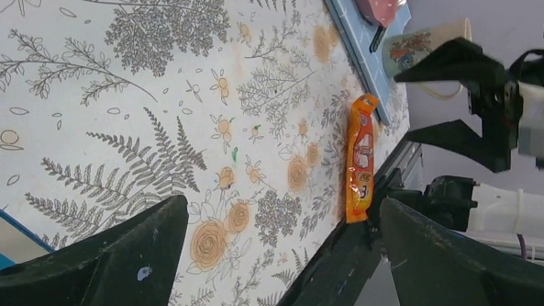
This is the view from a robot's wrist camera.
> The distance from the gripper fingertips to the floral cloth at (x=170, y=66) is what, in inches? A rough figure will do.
Around 6 inches to the floral cloth at (x=170, y=66).
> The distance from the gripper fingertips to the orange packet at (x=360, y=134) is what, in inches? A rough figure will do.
Around 15 inches to the orange packet at (x=360, y=134).
